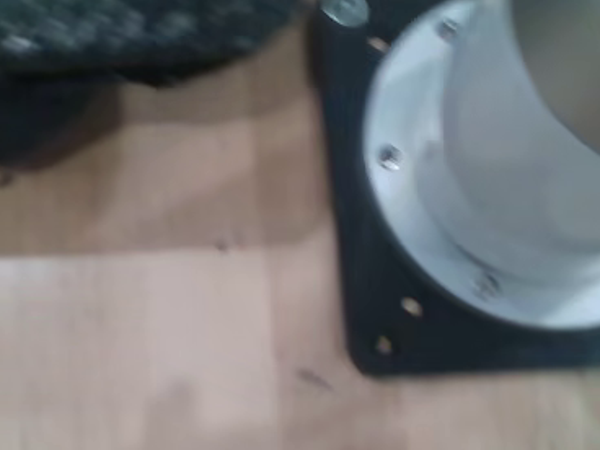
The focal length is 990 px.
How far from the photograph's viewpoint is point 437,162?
0.318 meters

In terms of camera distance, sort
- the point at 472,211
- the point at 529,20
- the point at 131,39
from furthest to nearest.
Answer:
the point at 472,211 → the point at 131,39 → the point at 529,20

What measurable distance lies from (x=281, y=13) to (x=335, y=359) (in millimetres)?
127

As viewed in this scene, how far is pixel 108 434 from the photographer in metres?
0.325

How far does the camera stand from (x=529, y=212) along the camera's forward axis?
26.7 centimetres

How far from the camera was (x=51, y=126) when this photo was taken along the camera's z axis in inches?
12.08

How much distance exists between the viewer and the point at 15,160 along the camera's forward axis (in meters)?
0.316

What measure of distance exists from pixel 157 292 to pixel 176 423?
1.75 inches

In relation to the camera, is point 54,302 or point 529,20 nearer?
point 529,20

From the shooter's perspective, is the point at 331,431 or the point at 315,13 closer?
the point at 331,431

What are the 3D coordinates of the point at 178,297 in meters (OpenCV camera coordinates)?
(-0.042, 0.025, 0.339)

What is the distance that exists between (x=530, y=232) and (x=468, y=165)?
0.089 ft

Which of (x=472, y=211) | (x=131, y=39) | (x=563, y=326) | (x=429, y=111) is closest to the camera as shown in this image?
(x=131, y=39)

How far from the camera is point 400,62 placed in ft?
1.168

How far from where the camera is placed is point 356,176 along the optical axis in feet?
1.160

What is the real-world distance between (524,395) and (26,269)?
176 mm

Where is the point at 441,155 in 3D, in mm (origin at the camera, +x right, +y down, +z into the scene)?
(44, -22, 313)

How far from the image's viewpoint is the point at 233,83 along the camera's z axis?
36.2 cm

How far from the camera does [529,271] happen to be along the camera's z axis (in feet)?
0.966

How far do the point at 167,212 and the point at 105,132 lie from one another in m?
0.037

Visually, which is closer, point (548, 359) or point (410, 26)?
point (548, 359)

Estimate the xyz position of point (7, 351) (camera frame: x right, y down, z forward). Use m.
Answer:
(-0.097, 0.042, 0.327)
